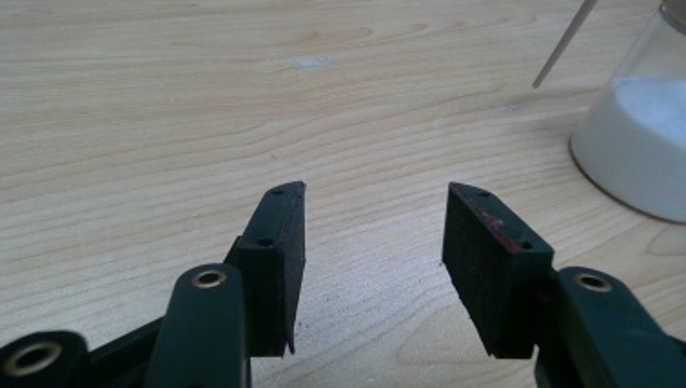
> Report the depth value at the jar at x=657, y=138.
It's about 172 millimeters away.
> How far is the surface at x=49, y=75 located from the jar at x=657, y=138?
Roughly 301 millimeters in a straight line.
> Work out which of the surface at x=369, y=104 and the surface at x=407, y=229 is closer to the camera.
The surface at x=407, y=229 is nearer.
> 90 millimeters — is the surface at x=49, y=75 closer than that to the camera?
No
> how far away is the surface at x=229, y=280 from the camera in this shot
Around 67 millimeters.
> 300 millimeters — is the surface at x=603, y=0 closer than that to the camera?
No
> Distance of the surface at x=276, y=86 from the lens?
Approximately 228 millimeters.
